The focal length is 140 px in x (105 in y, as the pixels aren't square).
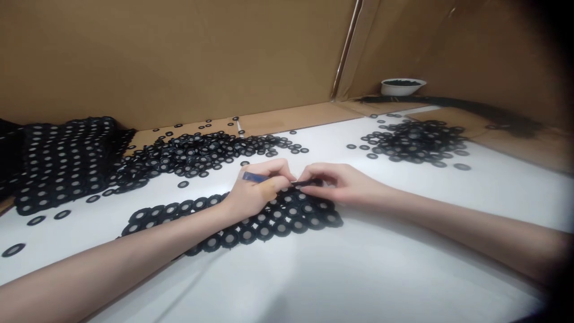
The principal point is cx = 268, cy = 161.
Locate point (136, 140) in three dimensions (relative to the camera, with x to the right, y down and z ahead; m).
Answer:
(-0.376, -0.079, 0.404)

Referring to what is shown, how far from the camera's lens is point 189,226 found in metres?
0.151

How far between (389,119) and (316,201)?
1.246 ft

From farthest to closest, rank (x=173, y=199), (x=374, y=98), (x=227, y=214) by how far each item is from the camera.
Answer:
1. (x=374, y=98)
2. (x=173, y=199)
3. (x=227, y=214)

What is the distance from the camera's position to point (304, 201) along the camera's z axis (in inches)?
8.39

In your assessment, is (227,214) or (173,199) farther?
(173,199)

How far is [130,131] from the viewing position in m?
0.442

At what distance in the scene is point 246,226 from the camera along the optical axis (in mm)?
191

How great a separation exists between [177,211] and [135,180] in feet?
0.462

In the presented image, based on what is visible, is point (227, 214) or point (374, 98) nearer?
point (227, 214)

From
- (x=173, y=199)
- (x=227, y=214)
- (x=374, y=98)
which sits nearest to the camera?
(x=227, y=214)

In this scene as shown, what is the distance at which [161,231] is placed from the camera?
0.149m

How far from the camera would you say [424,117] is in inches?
14.58

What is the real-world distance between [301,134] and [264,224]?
0.282m

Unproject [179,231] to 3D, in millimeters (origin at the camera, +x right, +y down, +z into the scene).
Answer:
(-93, 95, 148)

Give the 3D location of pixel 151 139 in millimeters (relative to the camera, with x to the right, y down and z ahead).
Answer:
(-329, -83, 399)

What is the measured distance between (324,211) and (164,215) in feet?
0.780

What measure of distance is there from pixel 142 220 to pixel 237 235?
0.153 meters

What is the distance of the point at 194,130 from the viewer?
42.3 centimetres

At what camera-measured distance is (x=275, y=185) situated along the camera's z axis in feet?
0.532

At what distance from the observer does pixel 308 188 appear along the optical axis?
0.694ft

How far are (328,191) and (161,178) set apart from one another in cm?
30.5
